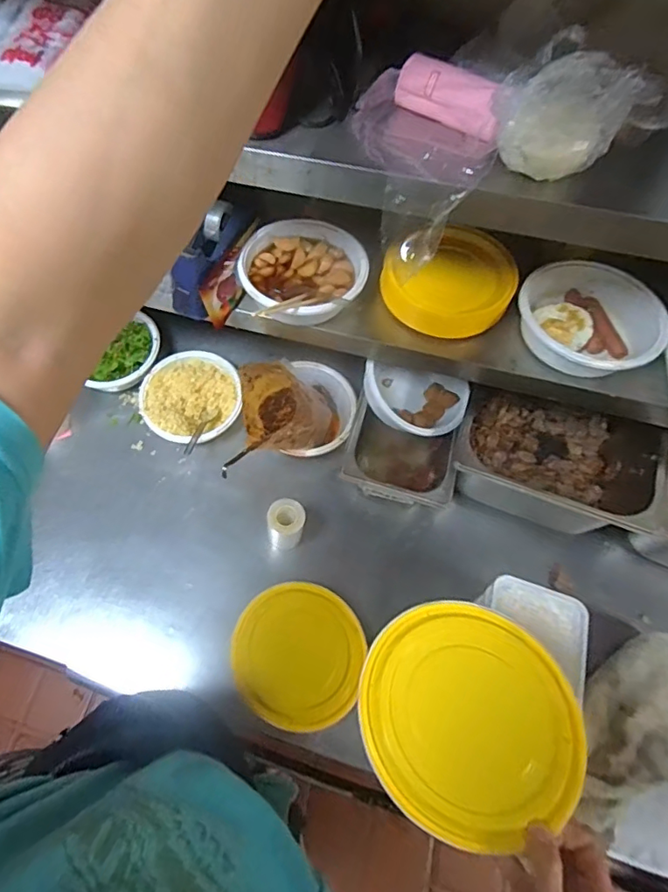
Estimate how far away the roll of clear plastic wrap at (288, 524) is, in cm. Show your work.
Endpoints: (286, 498), (286, 550)
Actual size ≈ 7.7 cm
Size in the image = 550 - 498 = 52 px
Focal length ≈ 540 px
Distance from the camera = focal length · actual size / size in the image = 540 · 7.7 / 52 = 80.0 cm
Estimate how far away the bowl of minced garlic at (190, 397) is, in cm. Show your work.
Endpoints: (138, 397), (241, 397)
Actual size ≈ 17.7 cm
Size in the image = 241 - 138 = 103 px
Distance from the camera = focal length · actual size / size in the image = 540 · 17.7 / 103 = 92.8 cm
